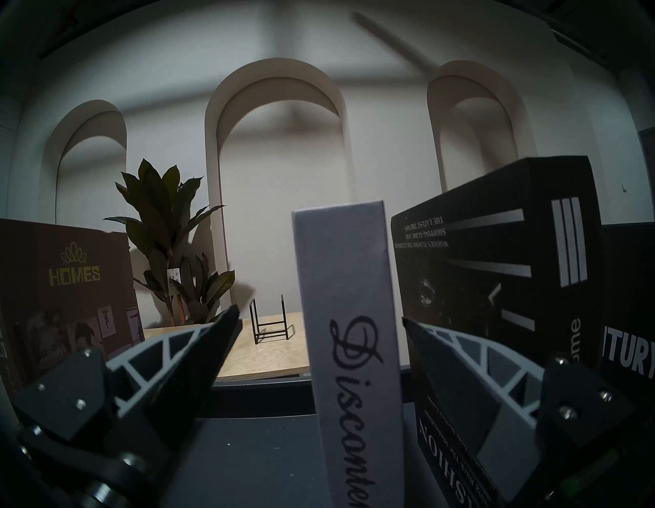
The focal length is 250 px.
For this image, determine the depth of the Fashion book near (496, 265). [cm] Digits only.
9.7
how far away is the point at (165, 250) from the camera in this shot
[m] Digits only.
1.172
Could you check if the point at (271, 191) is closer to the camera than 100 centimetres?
No.
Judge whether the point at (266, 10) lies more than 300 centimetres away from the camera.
No.
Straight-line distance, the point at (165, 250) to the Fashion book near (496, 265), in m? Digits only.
1.374
